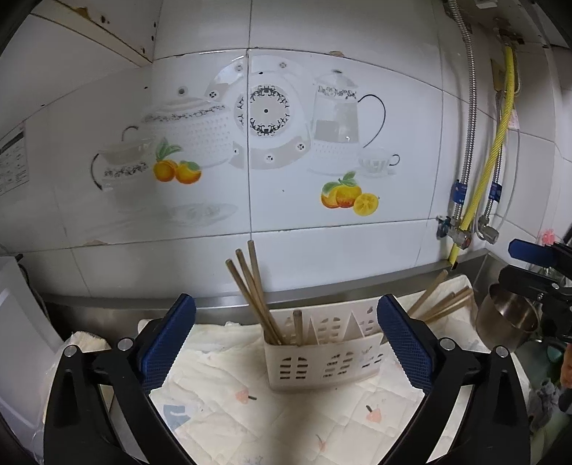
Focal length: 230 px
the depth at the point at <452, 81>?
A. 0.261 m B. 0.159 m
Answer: A
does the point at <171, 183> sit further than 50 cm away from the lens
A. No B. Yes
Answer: A
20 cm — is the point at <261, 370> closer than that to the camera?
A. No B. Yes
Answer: A
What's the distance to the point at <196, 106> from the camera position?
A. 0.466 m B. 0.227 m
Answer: B
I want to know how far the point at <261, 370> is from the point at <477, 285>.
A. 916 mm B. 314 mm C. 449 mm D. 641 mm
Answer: D
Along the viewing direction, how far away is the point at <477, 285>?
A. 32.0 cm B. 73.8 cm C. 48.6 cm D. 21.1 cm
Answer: C
